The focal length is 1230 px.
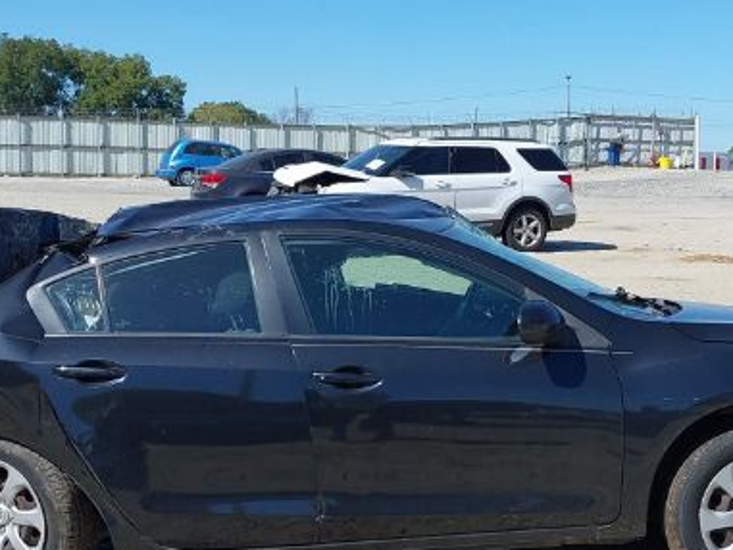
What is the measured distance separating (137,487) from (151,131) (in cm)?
4614

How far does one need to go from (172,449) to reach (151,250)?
0.83m

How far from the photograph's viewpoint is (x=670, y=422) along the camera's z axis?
460cm

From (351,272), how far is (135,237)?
0.91 m

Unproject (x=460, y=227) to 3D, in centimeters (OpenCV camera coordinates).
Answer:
(42, -21, 548)

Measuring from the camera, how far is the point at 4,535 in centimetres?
484

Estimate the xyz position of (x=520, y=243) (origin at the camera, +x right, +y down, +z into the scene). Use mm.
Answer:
(2484, -507, 19762)

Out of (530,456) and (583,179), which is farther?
(583,179)

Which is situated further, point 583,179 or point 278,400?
point 583,179

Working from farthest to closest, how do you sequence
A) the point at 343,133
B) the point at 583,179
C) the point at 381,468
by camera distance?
1. the point at 343,133
2. the point at 583,179
3. the point at 381,468

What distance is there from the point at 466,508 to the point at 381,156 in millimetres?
15798

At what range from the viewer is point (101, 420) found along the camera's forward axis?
466 centimetres

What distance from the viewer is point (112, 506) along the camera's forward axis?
15.3 feet

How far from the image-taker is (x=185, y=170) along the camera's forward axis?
129ft

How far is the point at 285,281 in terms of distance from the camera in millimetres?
4854

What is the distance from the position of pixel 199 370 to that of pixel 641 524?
1.80 meters

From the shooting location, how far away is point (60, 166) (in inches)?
1927

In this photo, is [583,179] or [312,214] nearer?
[312,214]

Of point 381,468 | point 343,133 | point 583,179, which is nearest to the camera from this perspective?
point 381,468

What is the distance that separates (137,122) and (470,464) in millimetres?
46554

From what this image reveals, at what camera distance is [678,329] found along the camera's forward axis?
4.77 metres

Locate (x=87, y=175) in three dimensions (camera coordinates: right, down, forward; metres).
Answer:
(-10.89, -3.85, 49.07)

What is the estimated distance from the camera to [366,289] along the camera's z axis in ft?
15.9
